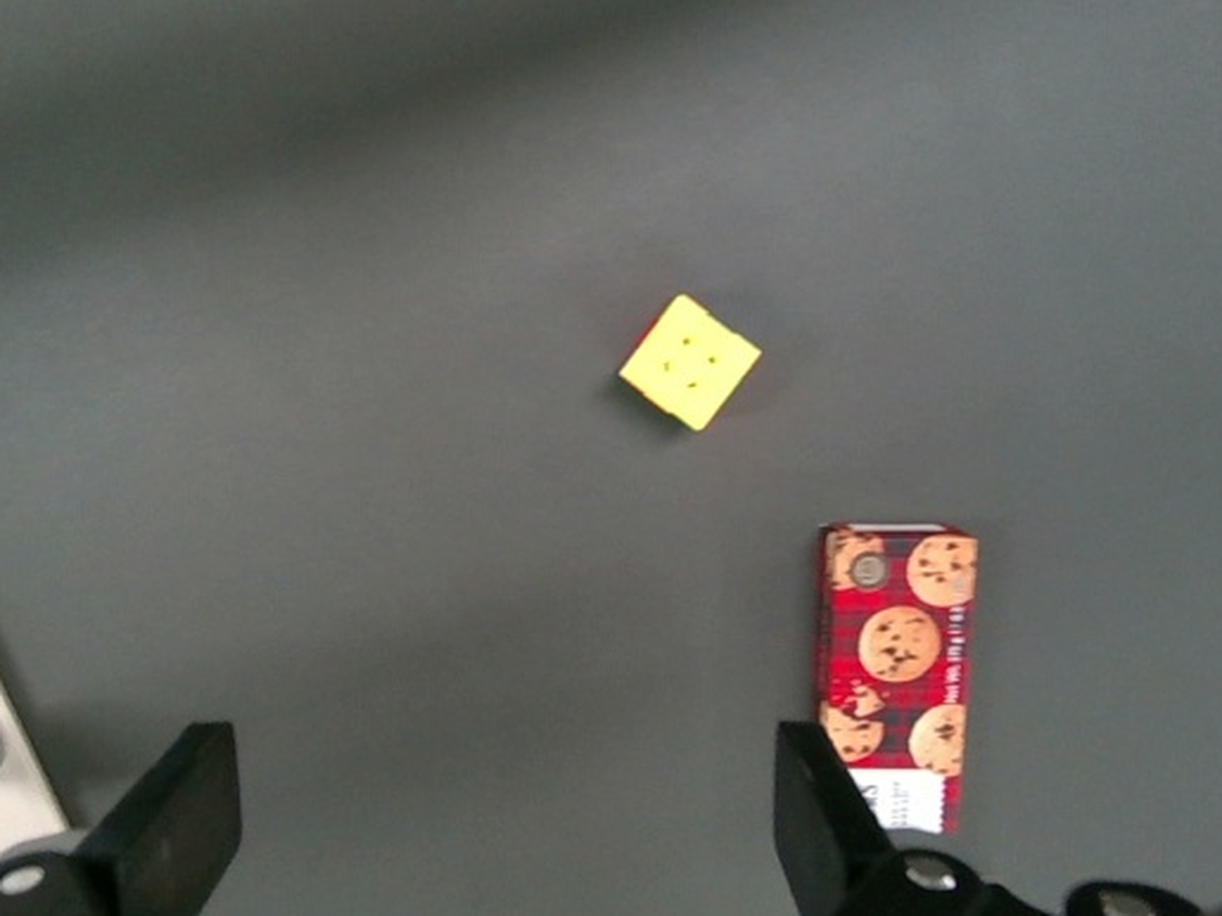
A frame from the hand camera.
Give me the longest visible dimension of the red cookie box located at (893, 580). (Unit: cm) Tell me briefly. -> Roughly 19.0 centimeters at its longest.
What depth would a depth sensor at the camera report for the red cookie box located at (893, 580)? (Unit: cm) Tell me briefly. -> 54.3 centimeters from the camera.
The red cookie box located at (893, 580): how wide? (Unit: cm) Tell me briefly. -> Maybe 9.0 centimeters.
